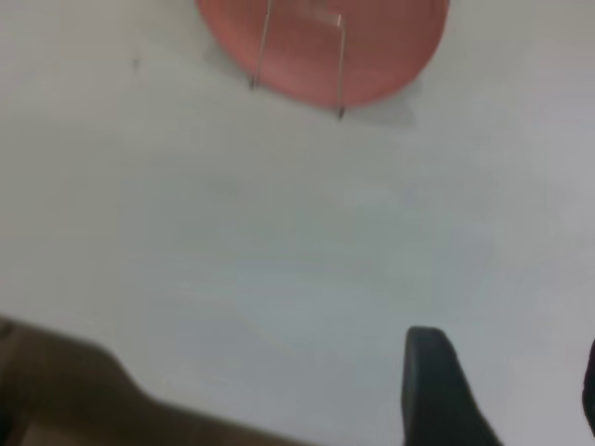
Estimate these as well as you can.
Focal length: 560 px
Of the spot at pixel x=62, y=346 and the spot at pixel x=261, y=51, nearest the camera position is the spot at pixel x=62, y=346.
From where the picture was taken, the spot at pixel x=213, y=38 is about 54 centimetres away.
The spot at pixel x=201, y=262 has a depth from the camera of 44 centimetres.
